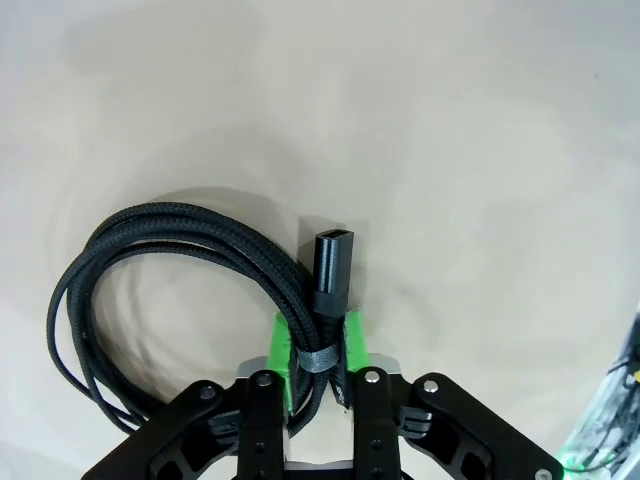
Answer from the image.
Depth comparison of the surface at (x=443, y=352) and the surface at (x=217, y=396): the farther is the surface at (x=443, y=352).
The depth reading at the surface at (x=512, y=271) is one hundred forty-nine millimetres.
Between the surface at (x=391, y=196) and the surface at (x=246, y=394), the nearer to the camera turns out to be the surface at (x=246, y=394).
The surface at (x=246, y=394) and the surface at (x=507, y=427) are seventy-five millimetres apart.
